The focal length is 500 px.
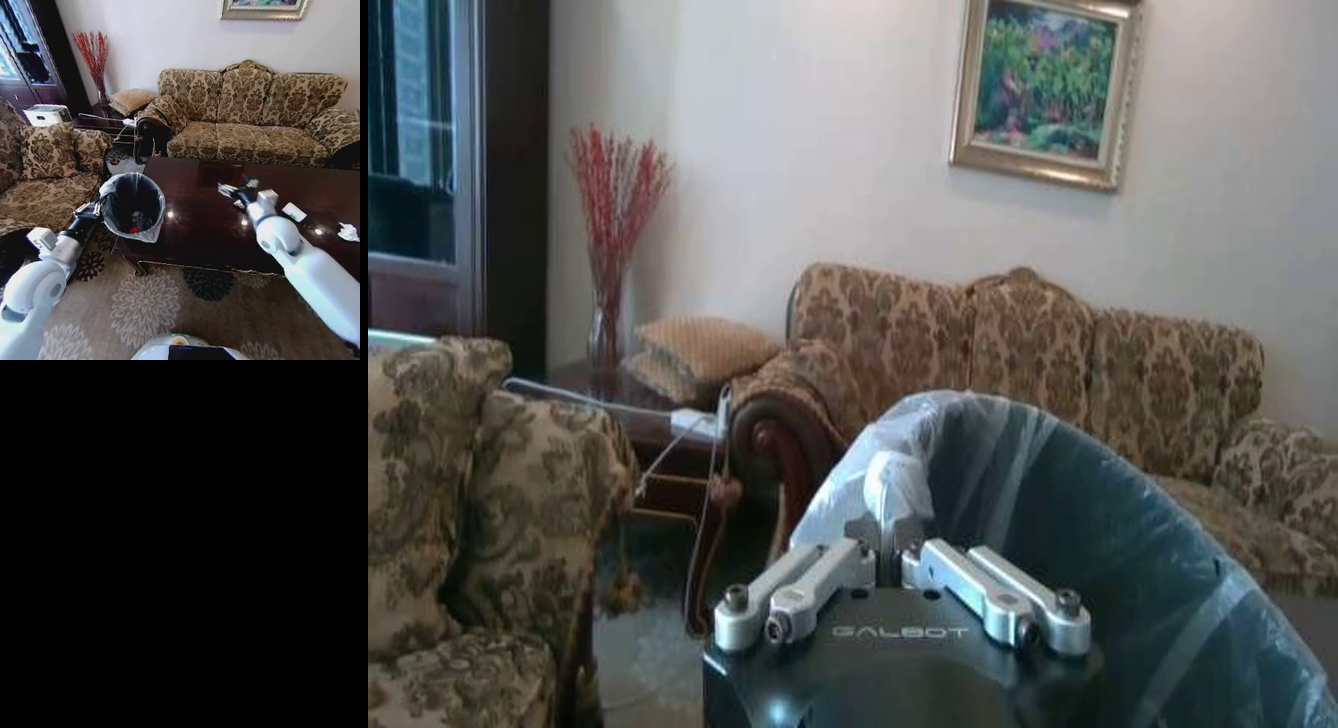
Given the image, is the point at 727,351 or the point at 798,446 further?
the point at 727,351

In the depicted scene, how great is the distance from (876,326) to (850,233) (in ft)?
1.500

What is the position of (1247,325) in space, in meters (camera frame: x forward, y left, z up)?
(2.445, -1.926, 0.148)

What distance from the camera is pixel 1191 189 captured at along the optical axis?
7.807 feet

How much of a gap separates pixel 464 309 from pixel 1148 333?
2767mm

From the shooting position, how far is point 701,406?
1771 millimetres

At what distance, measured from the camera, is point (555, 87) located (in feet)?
7.174

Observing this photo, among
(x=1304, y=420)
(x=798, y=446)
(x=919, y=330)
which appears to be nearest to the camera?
(x=798, y=446)

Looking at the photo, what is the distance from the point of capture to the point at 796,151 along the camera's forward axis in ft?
7.455

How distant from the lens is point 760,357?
1939mm

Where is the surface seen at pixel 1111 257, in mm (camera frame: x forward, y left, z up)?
(2396, -1224, 396)

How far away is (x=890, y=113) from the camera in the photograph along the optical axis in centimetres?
227.8

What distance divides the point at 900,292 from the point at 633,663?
4.544 ft

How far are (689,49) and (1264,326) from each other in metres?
2.953

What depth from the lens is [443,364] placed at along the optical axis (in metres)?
0.865

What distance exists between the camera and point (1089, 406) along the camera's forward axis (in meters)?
2.120

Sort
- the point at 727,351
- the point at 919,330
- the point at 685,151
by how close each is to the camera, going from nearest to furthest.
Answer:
the point at 727,351 → the point at 919,330 → the point at 685,151

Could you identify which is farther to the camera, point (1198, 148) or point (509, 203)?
point (1198, 148)

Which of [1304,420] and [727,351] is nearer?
[727,351]

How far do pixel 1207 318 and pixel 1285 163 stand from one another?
65.5 cm

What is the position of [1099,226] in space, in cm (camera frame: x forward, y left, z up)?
(238.0, -115.7, 50.3)

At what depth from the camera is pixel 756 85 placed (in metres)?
2.234

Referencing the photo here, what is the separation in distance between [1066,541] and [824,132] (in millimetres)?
2183
